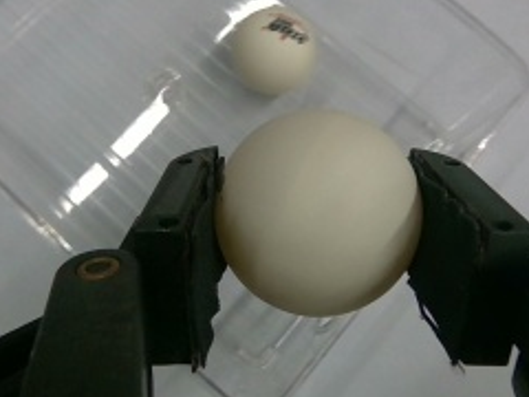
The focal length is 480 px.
[INFO] required jaw opening for the plain white ball near 274,40: 3.6 cm.
